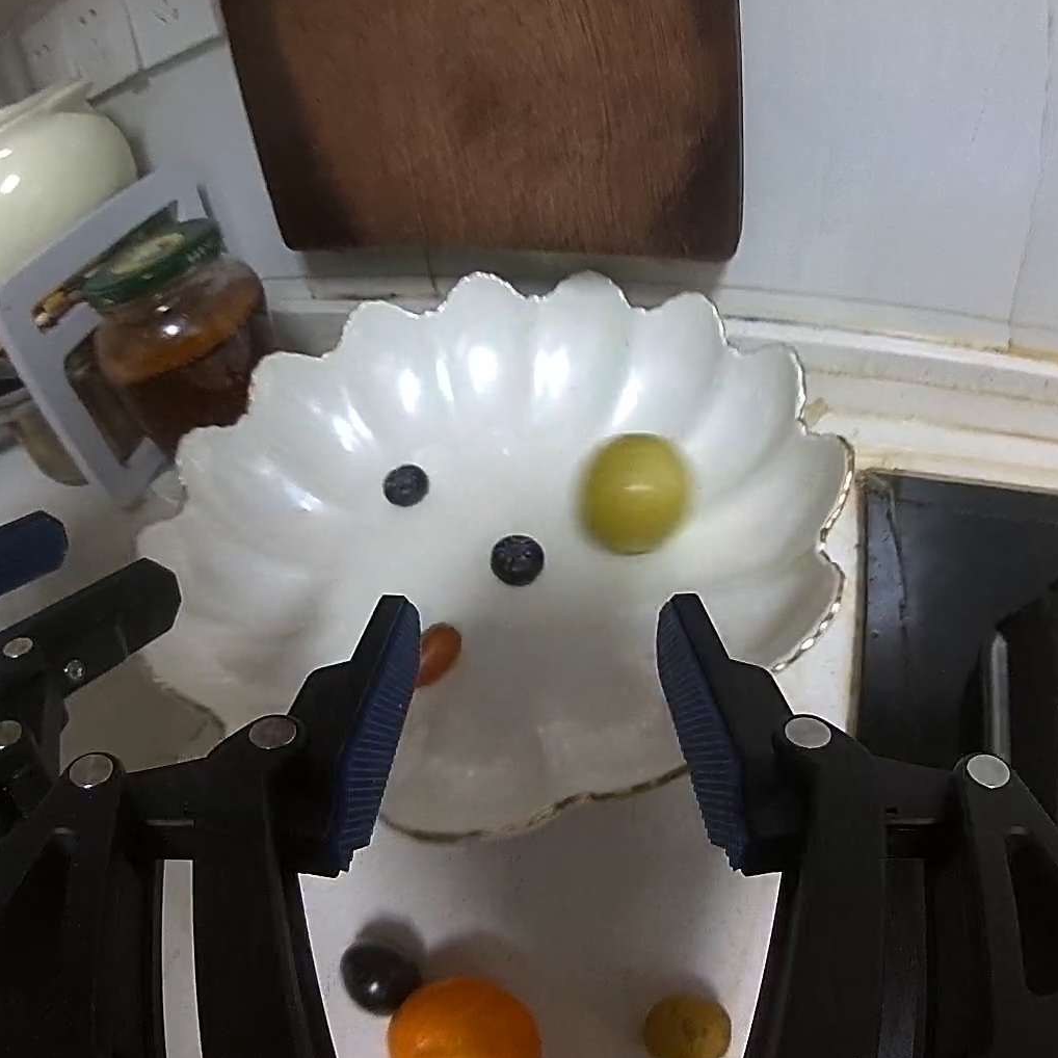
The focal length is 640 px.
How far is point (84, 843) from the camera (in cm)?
4.9
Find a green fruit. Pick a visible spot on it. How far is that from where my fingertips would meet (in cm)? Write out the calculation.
Where the fingertips would meet: pixel (541, 615), depth ≈ 12.9 cm
Green fruit: pixel (634, 493), depth ≈ 23.8 cm
Ahead = object depth - fingertip depth = 23.8 - 12.9 = 10.9 cm
Right of the fingertips ≈ 3.6 cm
Down from the fingertips ≈ -1.6 cm
Distance = √(ahead² + right² + down²) = √(10.9² + 3.6² + (-1.6)²) = 11.6 cm
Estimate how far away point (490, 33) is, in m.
0.241
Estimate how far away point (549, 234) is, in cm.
29.9
